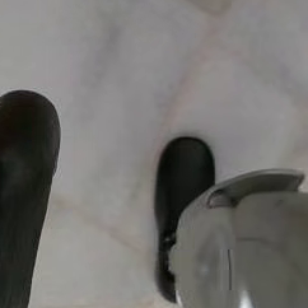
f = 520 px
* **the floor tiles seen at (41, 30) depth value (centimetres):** 62
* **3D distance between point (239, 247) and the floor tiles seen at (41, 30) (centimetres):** 45
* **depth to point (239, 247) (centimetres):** 26
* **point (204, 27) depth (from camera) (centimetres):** 62
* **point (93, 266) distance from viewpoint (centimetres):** 65
